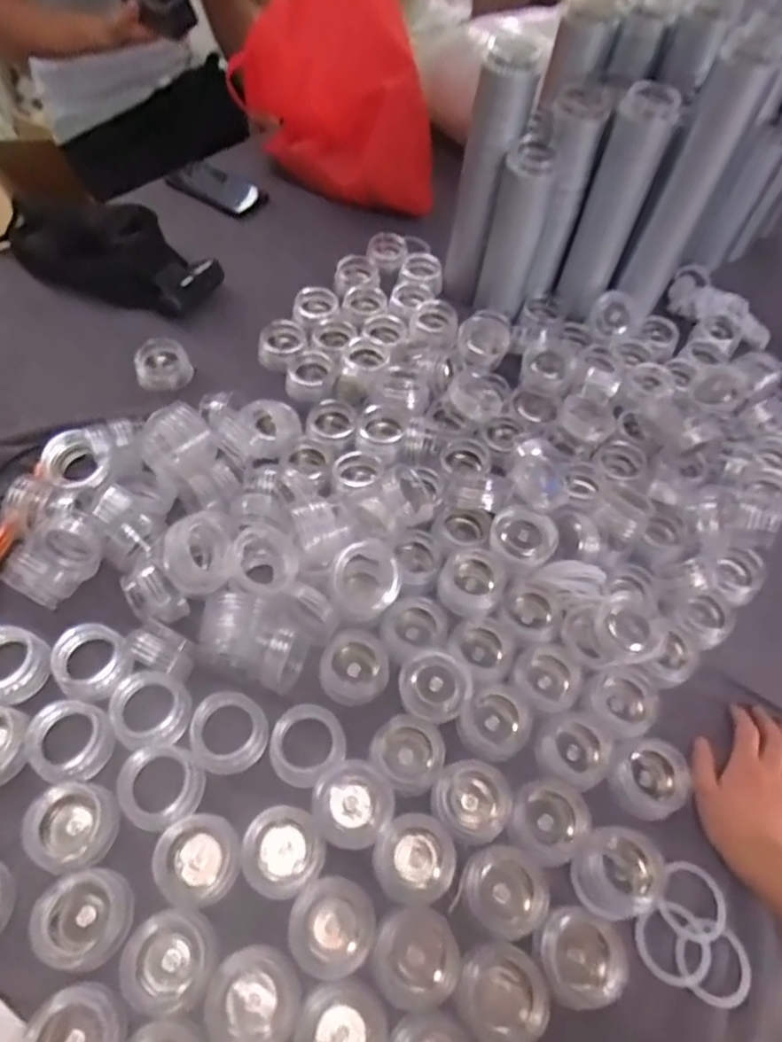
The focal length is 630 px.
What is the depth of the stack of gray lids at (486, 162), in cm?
79.7
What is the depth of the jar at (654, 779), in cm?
54.5
